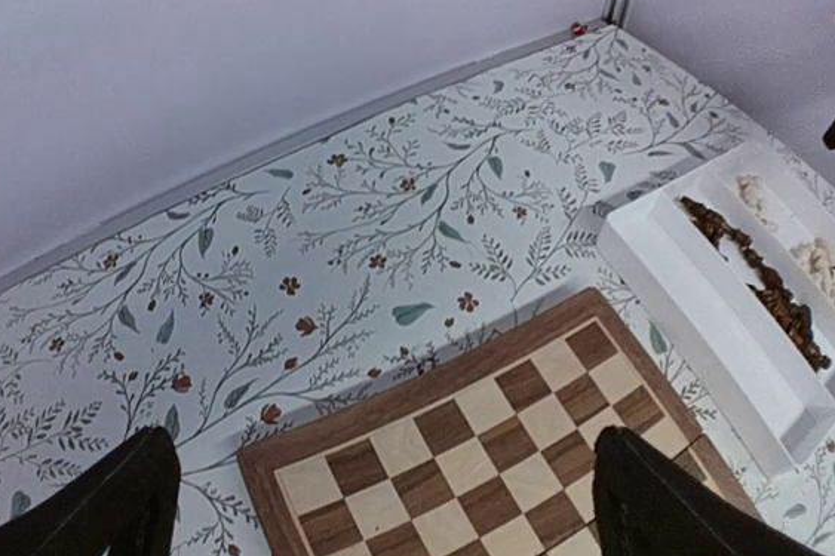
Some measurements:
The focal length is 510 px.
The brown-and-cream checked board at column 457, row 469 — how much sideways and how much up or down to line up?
Right: 45 millimeters, down: 180 millimeters
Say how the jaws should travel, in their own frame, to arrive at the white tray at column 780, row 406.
Right: 328 millimeters, down: 193 millimeters, forward: 143 millimeters
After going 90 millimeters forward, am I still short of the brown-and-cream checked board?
Yes
